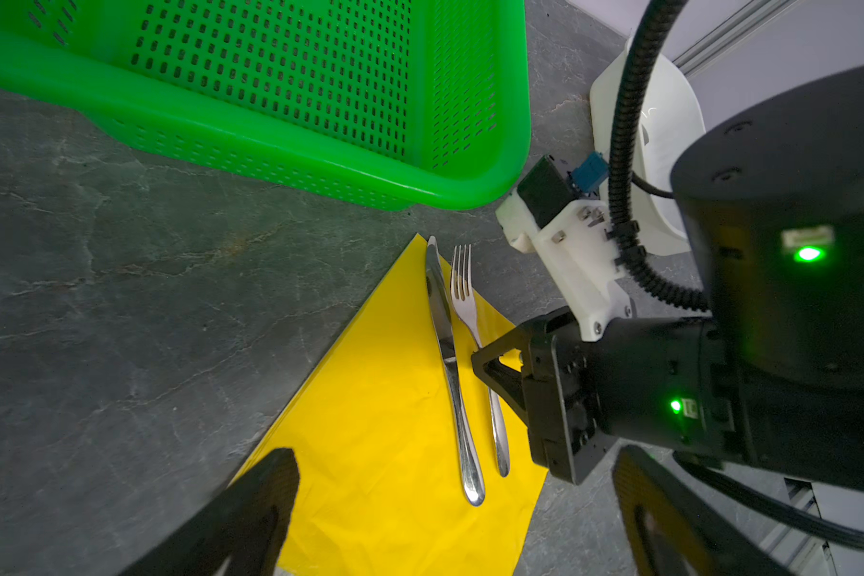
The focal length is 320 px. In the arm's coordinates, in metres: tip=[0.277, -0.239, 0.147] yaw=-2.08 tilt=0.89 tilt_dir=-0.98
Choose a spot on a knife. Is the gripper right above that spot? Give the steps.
Knife: at (473, 483)
Spot straight below the gripper: (341, 429)
Offset right in the image ≈ 0.096 m
Offset up in the image ≈ -0.039 m
Image right, in the arm's axes = (cos(yaw), sin(yaw)) = (cos(-2.08), sin(-2.08)) = (-0.487, -0.873)
Image up, in the arm's axes = (-sin(yaw), cos(yaw)) = (0.873, -0.487)
Move = offset right × image right + offset up × image up = 0.096 × (-0.487, -0.873) + (-0.039) × (0.873, -0.487) = (-0.081, -0.065) m
New position = tip + move = (0.277, -0.239) + (-0.081, -0.065) = (0.196, -0.304) m
Distance to move = √((-0.081)² + (-0.065)²) = 0.104 m
Lined up (within 0.02 m)? 0.104 ≥ 0.02, so no
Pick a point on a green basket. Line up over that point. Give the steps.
Green basket: at (364, 102)
Spot straight below the gripper: (341, 429)
Offset right in the image ≈ -0.006 m, after correcting for the viewing angle (in raw pixels, the point is right of the landing spot)
Offset up in the image ≈ 0.222 m
Image right, in the arm's axes = (cos(yaw), sin(yaw)) = (cos(-2.08), sin(-2.08)) = (-0.487, -0.873)
Image up, in the arm's axes = (-sin(yaw), cos(yaw)) = (0.873, -0.487)
Move = offset right × image right + offset up × image up = -0.006 × (-0.487, -0.873) + 0.222 × (0.873, -0.487) = (0.197, -0.103) m
New position = tip + move = (0.277, -0.239) + (0.197, -0.103) = (0.474, -0.342) m
Distance to move = √(0.197² + (-0.103)²) = 0.222 m
Lined up already (within 0.02 m)? 0.222 ≥ 0.02, so no
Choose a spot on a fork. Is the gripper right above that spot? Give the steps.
Fork: at (460, 277)
Spot straight below the gripper: (341, 429)
Offset right in the image ≈ 0.087 m
Offset up in the image ≈ 0.106 m
Image right, in the arm's axes = (cos(yaw), sin(yaw)) = (cos(-2.08), sin(-2.08)) = (-0.487, -0.873)
Image up, in the arm's axes = (-sin(yaw), cos(yaw)) = (0.873, -0.487)
Move = offset right × image right + offset up × image up = 0.087 × (-0.487, -0.873) + 0.106 × (0.873, -0.487) = (0.050, -0.128) m
New position = tip + move = (0.277, -0.239) + (0.050, -0.128) = (0.327, -0.367) m
Distance to move = √(0.050² + (-0.128)²) = 0.137 m
Lined up (within 0.02 m)? 0.137 ≥ 0.02, so no
